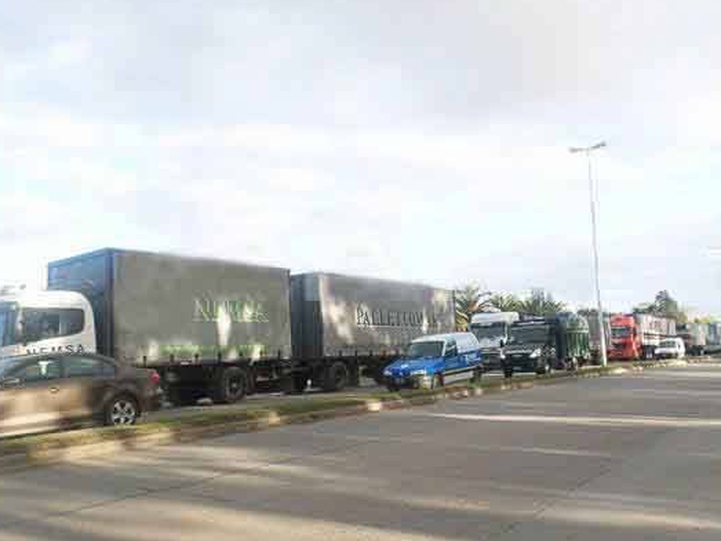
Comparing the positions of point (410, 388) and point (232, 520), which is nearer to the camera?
point (232, 520)

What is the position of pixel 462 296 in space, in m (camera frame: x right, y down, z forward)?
(8.40, 2.11, 64.15)

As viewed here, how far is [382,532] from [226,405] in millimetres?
14943

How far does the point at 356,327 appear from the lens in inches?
1035

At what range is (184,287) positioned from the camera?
66.2ft

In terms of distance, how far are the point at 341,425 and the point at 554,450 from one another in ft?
15.3

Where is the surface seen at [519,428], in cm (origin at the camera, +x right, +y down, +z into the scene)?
(261, 260, 1280)

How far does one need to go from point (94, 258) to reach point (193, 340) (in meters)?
3.15

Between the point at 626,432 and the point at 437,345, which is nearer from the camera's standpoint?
the point at 626,432

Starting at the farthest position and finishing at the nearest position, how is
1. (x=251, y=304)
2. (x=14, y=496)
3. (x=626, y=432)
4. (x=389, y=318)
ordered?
(x=389, y=318) → (x=251, y=304) → (x=626, y=432) → (x=14, y=496)

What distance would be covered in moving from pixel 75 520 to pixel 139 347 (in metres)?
12.1

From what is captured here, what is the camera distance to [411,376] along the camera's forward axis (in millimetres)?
22238

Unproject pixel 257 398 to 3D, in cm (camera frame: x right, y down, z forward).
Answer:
(-309, 382, 2356)

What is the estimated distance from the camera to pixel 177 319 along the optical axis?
19.7 m

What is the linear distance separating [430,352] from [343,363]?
353 cm

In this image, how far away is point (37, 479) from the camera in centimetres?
899

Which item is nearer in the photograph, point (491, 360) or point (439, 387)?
point (439, 387)

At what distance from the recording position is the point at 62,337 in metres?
17.5

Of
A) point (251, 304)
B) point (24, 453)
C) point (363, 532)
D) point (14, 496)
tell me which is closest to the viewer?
point (363, 532)

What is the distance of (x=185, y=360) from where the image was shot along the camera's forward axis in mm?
19765

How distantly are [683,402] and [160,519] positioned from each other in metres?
13.7

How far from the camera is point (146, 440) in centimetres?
1153

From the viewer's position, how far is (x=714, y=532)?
6.05 m
